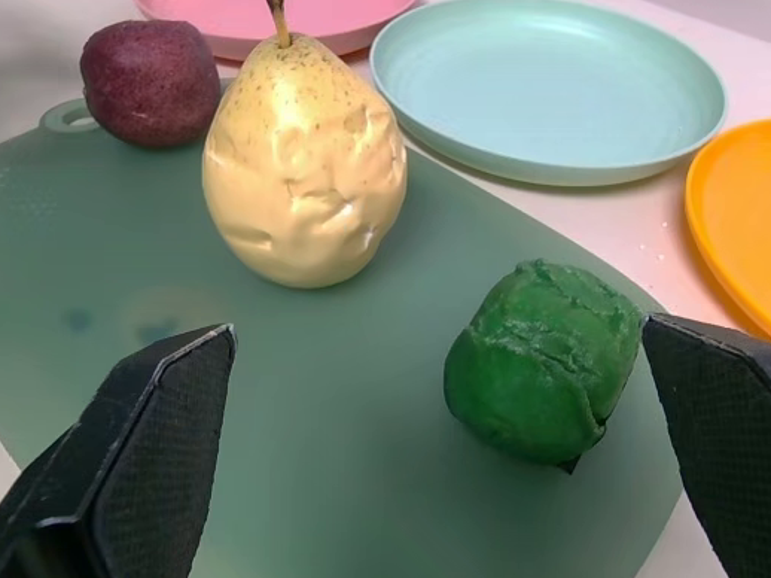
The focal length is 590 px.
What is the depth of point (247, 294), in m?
0.23
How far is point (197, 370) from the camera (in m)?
0.08
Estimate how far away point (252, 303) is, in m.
0.22
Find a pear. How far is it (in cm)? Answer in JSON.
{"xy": [304, 155], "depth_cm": 17.8}
